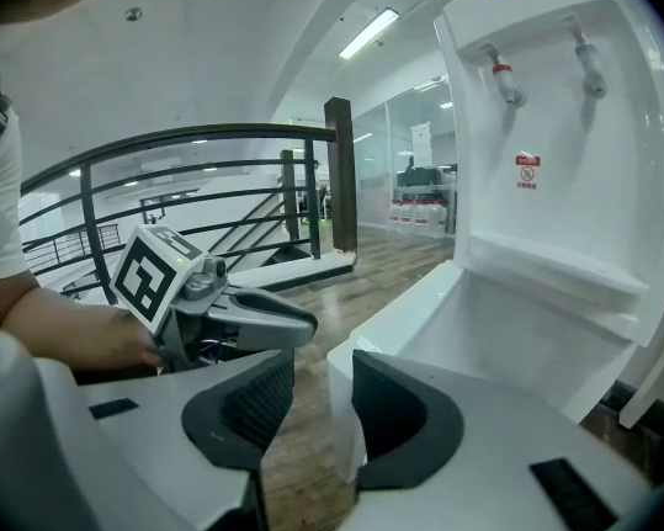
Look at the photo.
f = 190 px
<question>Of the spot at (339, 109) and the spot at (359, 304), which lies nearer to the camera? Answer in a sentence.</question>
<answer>The spot at (339, 109) and the spot at (359, 304) differ in depth, and the closer of them is the spot at (359, 304).</answer>
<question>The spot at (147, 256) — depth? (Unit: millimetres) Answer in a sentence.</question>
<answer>The spot at (147, 256) appears at a camera distance of 111 mm.</answer>
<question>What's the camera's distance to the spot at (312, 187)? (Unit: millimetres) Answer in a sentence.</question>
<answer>Seen from the camera, the spot at (312, 187) lies at a depth of 1174 mm.</answer>
